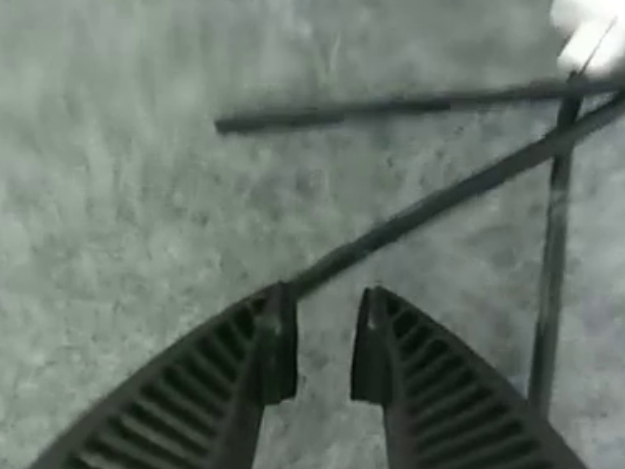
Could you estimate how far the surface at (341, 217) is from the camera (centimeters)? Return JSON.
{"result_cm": 14.1}
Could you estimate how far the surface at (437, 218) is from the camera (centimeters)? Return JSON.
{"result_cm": 14.2}
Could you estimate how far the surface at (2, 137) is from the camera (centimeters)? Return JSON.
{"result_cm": 13.8}
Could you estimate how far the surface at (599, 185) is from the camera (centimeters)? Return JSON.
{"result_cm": 14.4}
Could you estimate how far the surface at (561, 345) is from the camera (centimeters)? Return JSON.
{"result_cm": 14.2}
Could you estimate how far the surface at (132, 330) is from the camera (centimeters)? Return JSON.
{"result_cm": 13.9}
